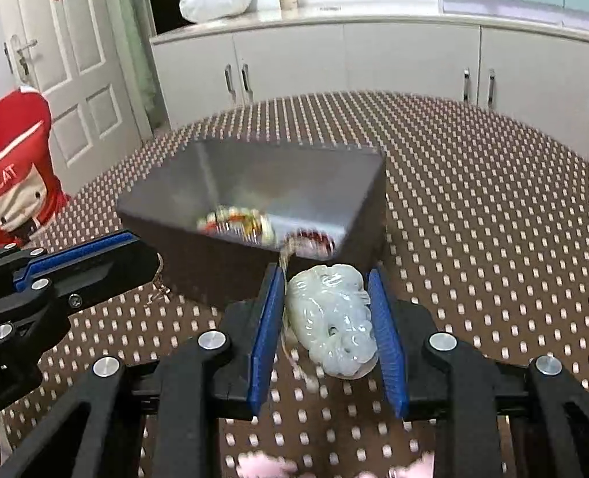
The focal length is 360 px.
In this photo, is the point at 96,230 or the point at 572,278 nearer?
the point at 572,278

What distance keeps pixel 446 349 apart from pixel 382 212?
5.55 inches

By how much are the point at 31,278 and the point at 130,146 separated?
233.3 cm

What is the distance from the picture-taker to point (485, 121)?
35.1 centimetres

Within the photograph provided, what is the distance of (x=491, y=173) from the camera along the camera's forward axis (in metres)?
0.275

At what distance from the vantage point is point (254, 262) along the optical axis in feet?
0.523

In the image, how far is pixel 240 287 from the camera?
0.179 metres

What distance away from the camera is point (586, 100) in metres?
0.653

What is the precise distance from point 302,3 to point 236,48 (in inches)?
18.83

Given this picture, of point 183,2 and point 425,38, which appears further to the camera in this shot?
point 183,2

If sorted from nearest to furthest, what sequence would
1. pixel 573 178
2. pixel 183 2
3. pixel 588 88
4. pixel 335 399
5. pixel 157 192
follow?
pixel 335 399 < pixel 157 192 < pixel 573 178 < pixel 588 88 < pixel 183 2

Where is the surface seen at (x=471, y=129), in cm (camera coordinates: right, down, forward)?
(19.2, -11.5, 34.0)

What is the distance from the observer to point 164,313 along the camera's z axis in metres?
0.216

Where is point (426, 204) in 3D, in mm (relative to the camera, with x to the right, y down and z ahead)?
(101, -25, 259)

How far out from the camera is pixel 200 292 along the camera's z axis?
204 mm

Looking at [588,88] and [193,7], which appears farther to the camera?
[193,7]

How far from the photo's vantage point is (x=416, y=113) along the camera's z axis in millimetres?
389

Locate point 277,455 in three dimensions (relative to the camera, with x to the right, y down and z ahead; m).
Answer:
(-0.010, 0.100, 0.141)

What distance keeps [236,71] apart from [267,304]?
112.3 cm

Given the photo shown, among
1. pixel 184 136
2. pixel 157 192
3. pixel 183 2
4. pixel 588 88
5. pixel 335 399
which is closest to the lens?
pixel 335 399

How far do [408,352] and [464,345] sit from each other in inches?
0.54

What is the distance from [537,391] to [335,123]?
0.376 m

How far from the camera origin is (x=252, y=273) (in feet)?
0.544
